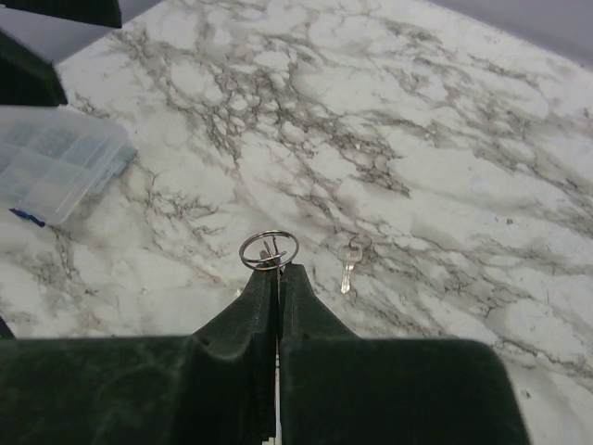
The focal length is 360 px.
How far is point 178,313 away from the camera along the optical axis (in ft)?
1.16

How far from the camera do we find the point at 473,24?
1.773 feet

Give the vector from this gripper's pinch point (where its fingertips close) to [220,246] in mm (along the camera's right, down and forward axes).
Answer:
(-78, 3, 236)

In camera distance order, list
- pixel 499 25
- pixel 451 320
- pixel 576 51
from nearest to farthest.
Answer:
pixel 451 320 → pixel 576 51 → pixel 499 25

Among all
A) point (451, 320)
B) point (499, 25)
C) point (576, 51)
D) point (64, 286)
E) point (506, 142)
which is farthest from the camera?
point (499, 25)

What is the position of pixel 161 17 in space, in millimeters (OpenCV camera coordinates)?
(-230, -348, 600)

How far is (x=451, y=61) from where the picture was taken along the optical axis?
1.651 feet

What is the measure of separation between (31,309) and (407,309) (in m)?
0.38

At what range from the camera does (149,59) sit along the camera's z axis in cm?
54.7

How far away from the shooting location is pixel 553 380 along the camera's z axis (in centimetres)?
30.4

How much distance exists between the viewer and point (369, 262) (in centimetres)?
36.6

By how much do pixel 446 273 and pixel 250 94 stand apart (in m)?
0.34

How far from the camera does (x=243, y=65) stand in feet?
1.73

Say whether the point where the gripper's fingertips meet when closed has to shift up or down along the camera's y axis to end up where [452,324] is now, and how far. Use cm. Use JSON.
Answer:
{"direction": "down", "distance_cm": 7.2}

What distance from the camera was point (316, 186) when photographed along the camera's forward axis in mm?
415

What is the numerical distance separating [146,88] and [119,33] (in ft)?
0.50

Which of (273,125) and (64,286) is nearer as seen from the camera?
(64,286)

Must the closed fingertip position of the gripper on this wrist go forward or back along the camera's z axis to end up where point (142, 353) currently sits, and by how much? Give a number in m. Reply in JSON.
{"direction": "back", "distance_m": 0.117}

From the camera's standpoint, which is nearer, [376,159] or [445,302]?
[445,302]

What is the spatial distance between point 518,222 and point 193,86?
0.45m

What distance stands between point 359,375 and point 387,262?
0.34 m

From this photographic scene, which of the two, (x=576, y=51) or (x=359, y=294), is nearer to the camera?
(x=359, y=294)

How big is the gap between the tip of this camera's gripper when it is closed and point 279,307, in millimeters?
48

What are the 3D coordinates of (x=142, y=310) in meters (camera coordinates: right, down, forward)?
(-0.155, 0.084, 0.357)

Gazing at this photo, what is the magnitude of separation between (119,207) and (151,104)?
167mm

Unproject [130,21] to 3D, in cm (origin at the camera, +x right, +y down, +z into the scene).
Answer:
(-28.3, -34.0, 60.0)

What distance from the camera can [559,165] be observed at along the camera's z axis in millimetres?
408
